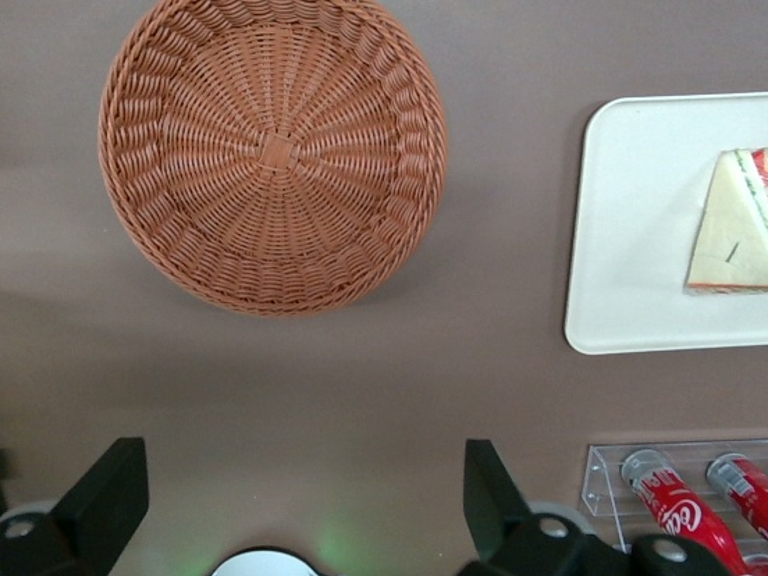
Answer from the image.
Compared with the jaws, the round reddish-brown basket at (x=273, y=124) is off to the left.
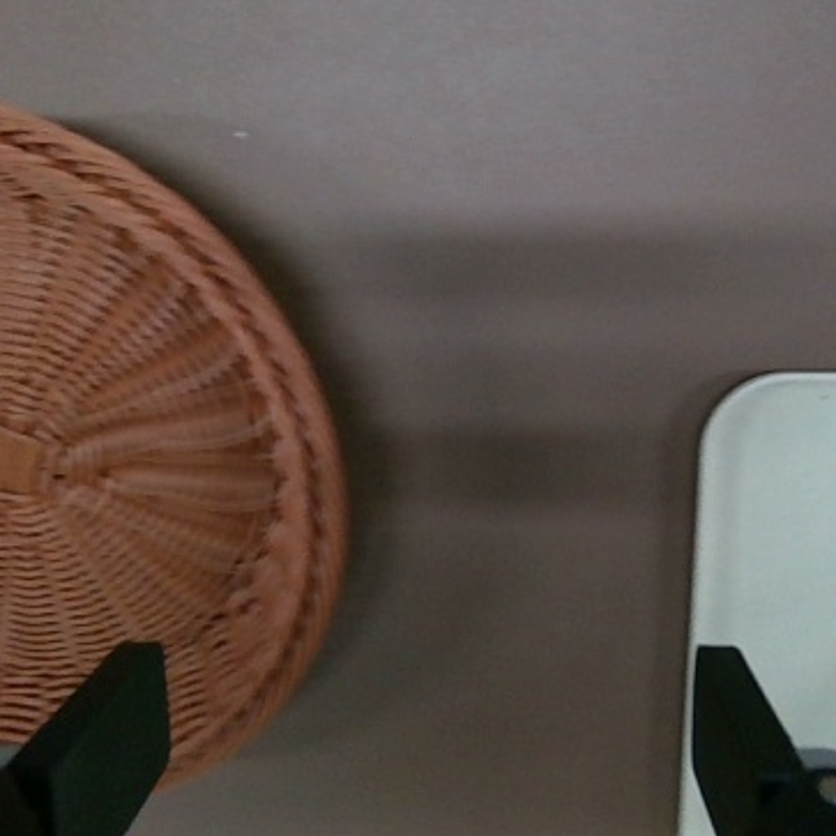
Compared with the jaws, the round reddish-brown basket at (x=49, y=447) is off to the left.
